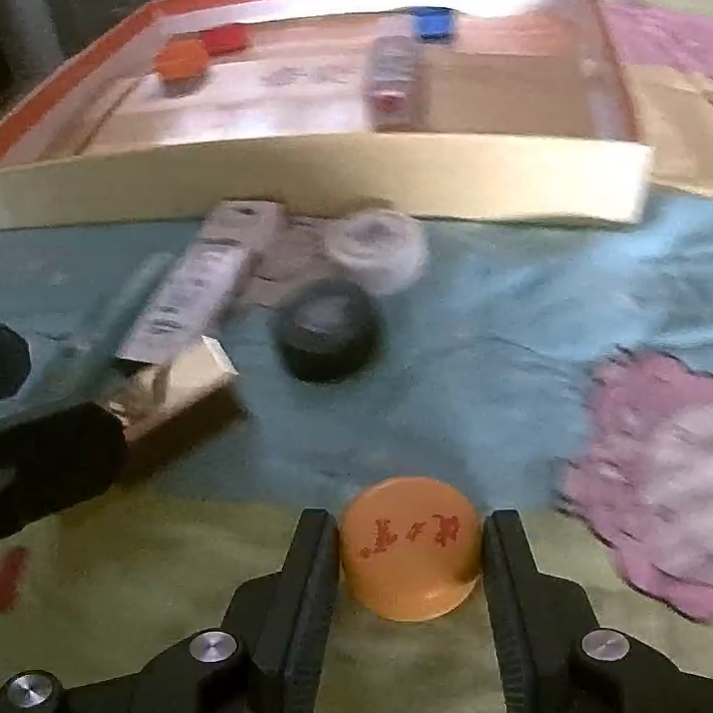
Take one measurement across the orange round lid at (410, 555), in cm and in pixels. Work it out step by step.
True size ~ 3.0 cm
Opposite edges: (410, 477), (410, 623)
Size in the image = 623 - 477 = 146 px
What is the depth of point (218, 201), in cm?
21.5
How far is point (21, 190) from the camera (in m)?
0.219
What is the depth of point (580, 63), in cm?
27.8
